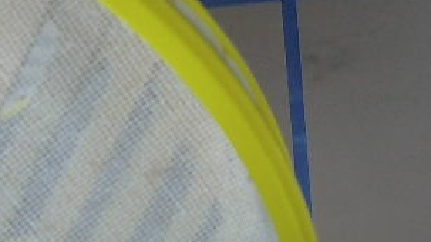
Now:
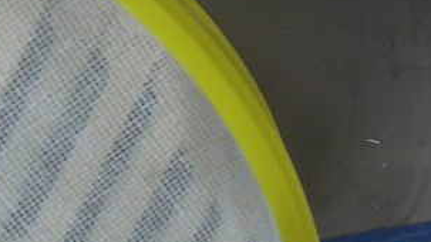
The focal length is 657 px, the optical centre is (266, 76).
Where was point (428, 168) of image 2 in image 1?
out of view
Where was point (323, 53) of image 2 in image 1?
out of view
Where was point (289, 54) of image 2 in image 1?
out of view
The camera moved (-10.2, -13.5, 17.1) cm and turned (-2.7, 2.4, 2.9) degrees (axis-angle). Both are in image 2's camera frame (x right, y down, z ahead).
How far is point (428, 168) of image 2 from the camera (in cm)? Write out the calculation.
Match in image 1: out of view, so can't triangulate
Depth ≈ 25.8 cm
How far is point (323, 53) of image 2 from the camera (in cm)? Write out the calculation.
Match in image 1: out of view, so can't triangulate
Depth ≈ 24.4 cm
